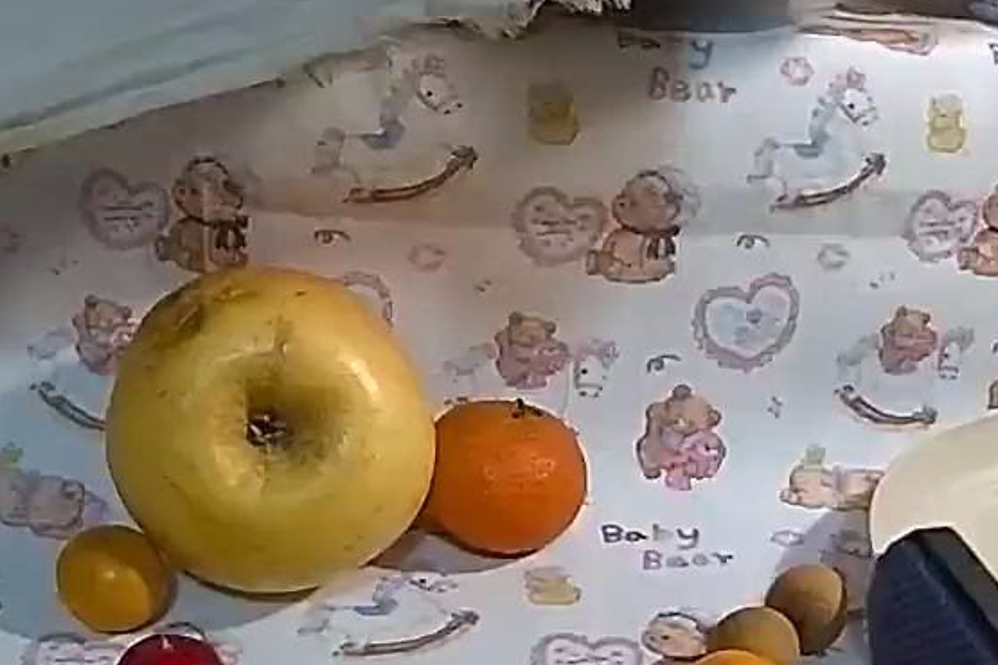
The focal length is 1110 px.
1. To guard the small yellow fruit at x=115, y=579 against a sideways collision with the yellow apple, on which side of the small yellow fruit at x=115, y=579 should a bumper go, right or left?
right
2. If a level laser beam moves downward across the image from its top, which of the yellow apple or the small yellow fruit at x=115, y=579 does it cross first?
the yellow apple
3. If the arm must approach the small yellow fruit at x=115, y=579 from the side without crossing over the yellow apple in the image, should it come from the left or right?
left
